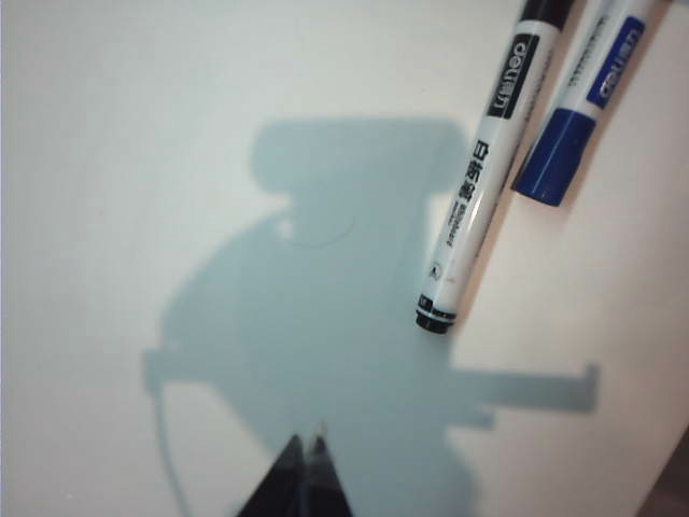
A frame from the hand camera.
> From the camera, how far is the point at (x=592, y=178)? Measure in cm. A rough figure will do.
Depth: 18 cm.
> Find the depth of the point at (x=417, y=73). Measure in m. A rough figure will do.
The camera is 0.18 m from the point at (x=417, y=73).
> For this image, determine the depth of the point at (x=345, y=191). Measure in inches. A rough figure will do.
It's roughly 8 in from the lens.
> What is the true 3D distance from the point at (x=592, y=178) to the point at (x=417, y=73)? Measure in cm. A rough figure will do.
7 cm or so.
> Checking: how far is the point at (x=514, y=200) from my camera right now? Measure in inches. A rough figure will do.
Approximately 7 in.
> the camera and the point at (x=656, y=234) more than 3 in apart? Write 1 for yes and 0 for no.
1
